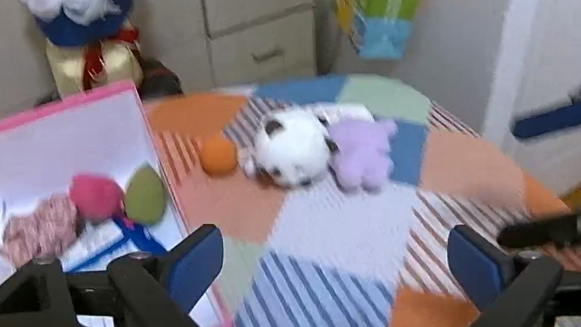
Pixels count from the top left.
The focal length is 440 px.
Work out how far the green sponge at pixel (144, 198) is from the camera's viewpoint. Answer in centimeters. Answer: about 37.6 centimeters
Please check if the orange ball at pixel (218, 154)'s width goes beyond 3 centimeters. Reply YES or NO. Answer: YES
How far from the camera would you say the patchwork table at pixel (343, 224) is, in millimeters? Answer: about 404 millimeters
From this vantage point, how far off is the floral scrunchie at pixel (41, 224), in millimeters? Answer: about 326 millimeters
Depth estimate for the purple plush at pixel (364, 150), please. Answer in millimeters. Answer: about 444 millimeters
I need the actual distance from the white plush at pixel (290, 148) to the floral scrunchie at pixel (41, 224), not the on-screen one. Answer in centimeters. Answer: about 24.4 centimeters
